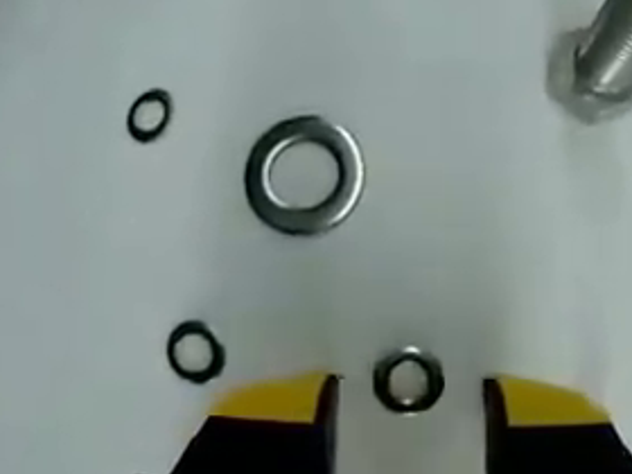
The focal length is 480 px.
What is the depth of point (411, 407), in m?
0.119
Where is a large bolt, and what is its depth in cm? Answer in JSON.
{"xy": [594, 71], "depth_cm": 12.7}
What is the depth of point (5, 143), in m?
0.147
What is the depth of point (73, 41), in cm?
15.9
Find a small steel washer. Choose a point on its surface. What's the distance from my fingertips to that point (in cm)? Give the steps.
Where the fingertips would meet: pixel (403, 391), depth ≈ 12.5 cm
Small steel washer: pixel (299, 129), depth ≈ 14.3 cm
Ahead = object depth − fingertip depth = 14.3 − 12.5 = 1.8 cm
Right of the fingertips ≈ -3.1 cm
Down from the fingertips ≈ -7.5 cm
Total distance = √(ahead² + right² + down²) = √(1.8² + (-3.1)² + (-7.5)²) = 8.3 cm
